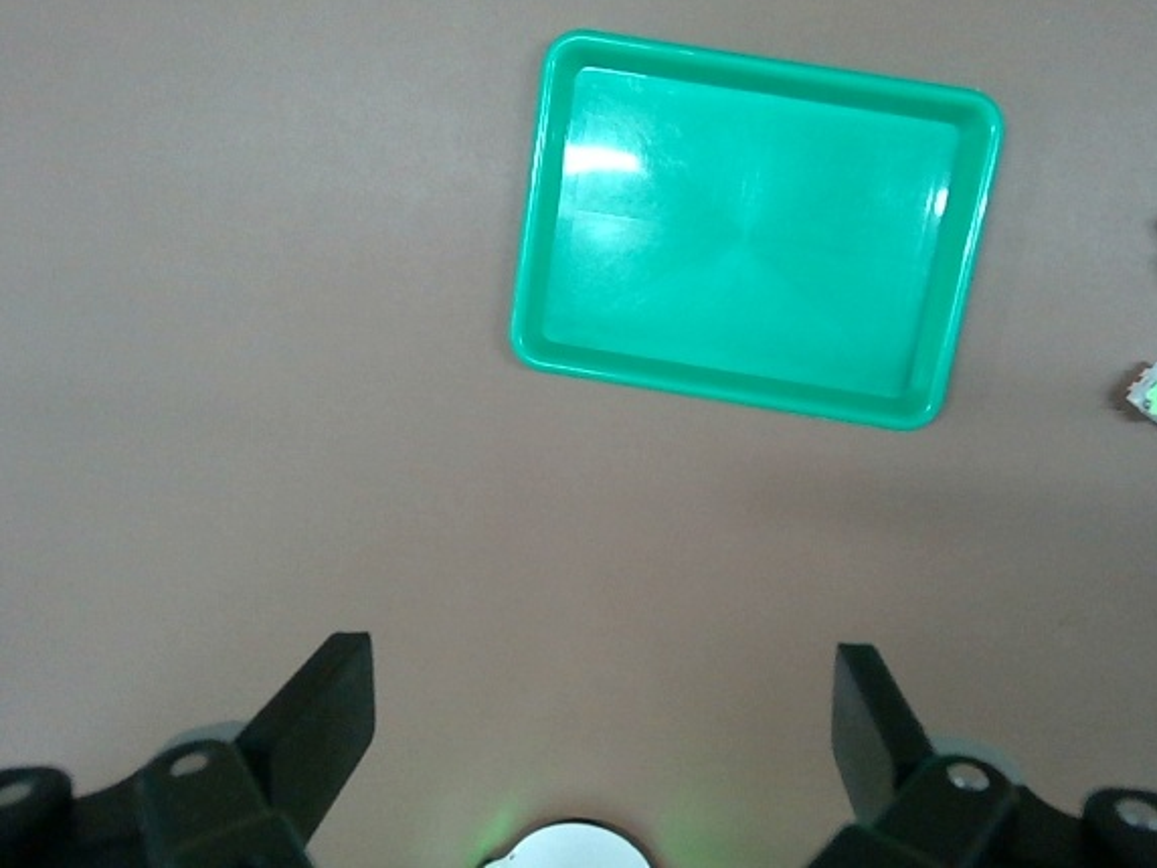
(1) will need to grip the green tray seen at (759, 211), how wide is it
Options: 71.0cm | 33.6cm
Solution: 33.6cm
